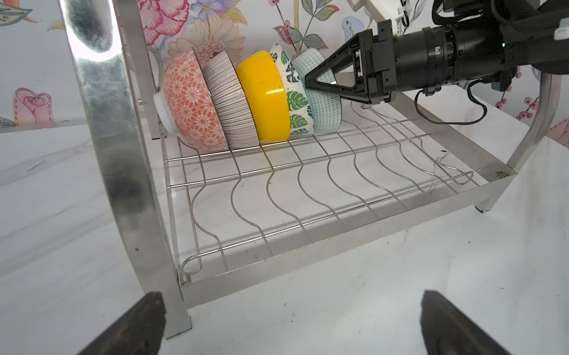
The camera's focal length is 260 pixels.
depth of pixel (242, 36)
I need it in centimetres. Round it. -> roughly 45 centimetres
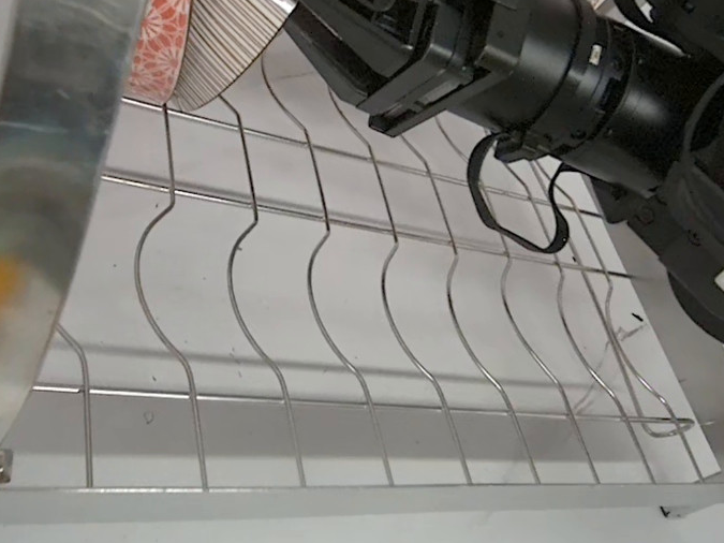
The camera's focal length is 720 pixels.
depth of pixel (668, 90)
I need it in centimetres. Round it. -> roughly 28 centimetres
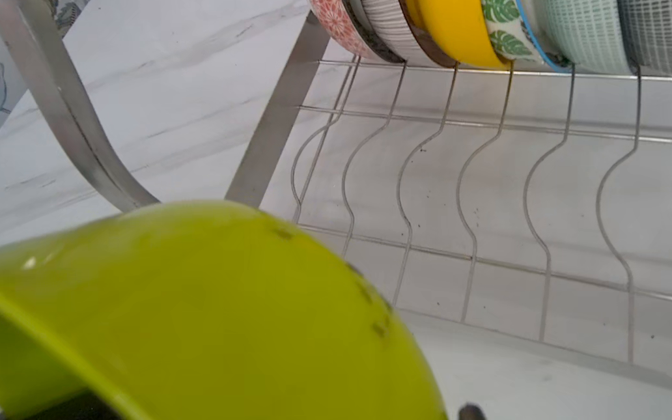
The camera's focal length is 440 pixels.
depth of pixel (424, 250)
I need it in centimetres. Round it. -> roughly 28 centimetres
